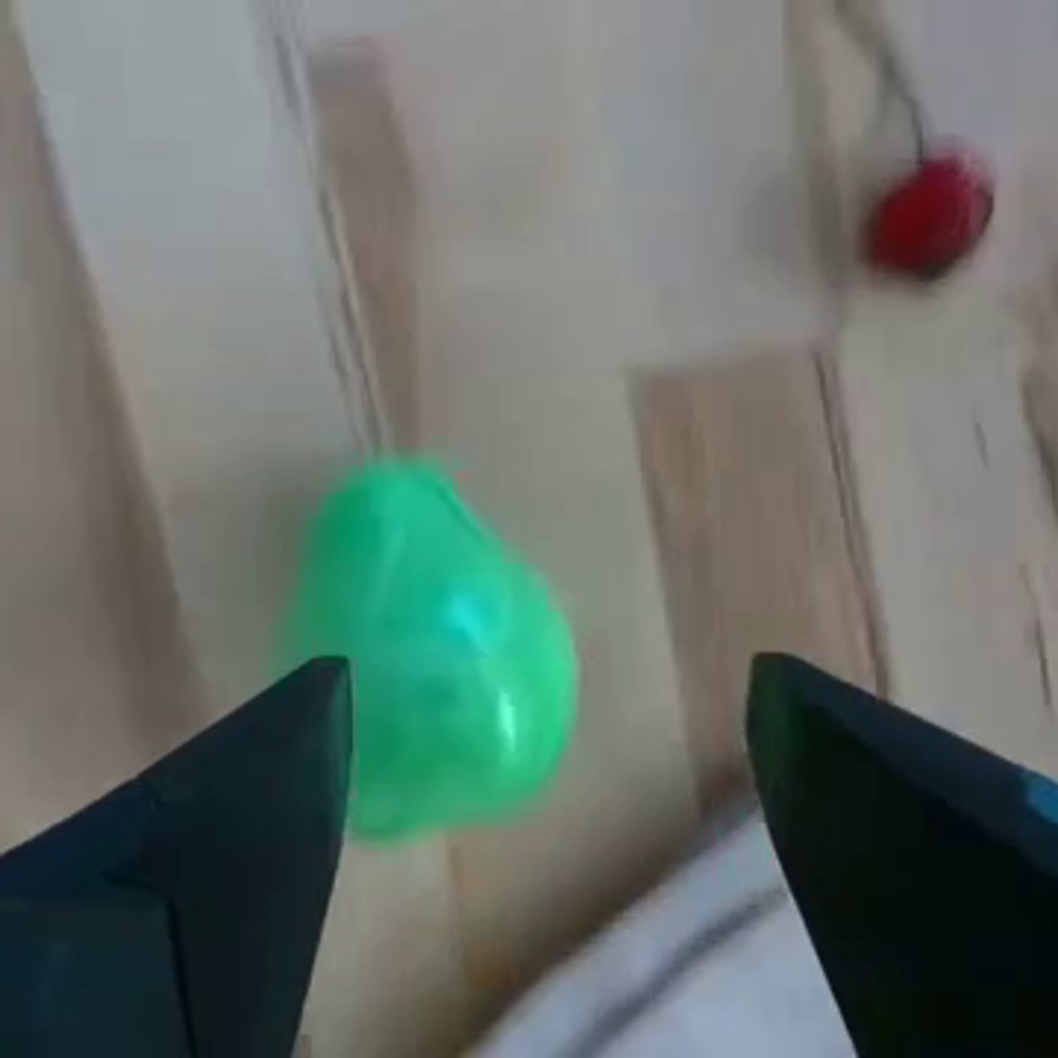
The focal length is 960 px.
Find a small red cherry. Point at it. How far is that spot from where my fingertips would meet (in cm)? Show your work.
Where the fingertips would meet: at (554, 695), depth ≈ 10.9 cm
Small red cherry: at (933, 210), depth ≈ 16.8 cm
Ahead = object depth - fingertip depth = 16.8 - 10.9 = 5.9 cm
Right of the fingertips ≈ 7.3 cm
Down from the fingertips ≈ -7.6 cm
Straight-line distance = √(ahead² + right² + down²) = √(5.9² + 7.3² + (-7.6)²) = 12.1 cm
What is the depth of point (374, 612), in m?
0.15
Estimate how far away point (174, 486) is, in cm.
17.2
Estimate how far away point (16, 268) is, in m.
0.16
